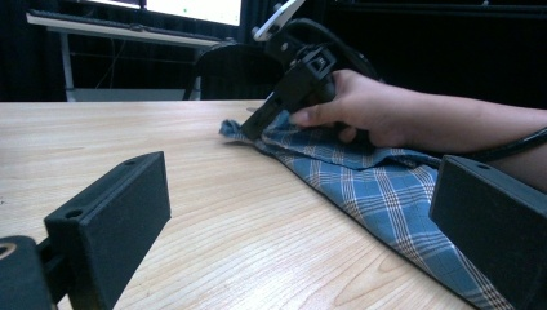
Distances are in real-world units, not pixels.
distance from the spot at pixel <413, 58> to the spot at pixel <400, 204>: 73.1 cm.
the spot at pixel <400, 204> z distance from camera: 22.1 cm.
camera range to the spot at pixel <31, 133>: 31.4 cm.
